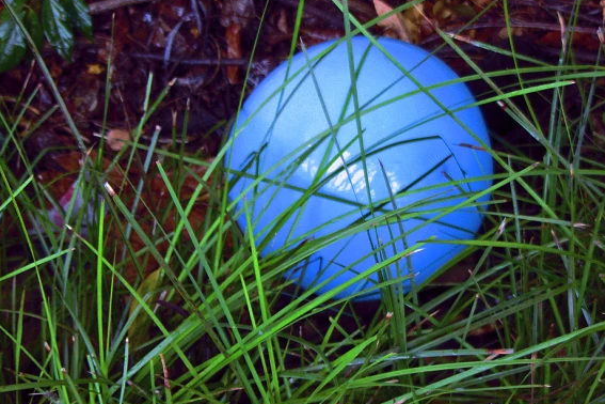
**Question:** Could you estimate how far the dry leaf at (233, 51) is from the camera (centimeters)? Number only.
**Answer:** 99.4

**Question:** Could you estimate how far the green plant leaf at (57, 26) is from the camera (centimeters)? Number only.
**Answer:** 90.5

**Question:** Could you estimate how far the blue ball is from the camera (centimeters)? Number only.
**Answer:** 80.5

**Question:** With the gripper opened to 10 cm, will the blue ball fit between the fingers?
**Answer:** No

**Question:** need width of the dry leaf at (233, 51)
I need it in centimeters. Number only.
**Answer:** 1.5

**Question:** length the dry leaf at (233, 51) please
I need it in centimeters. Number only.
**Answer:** 5.7

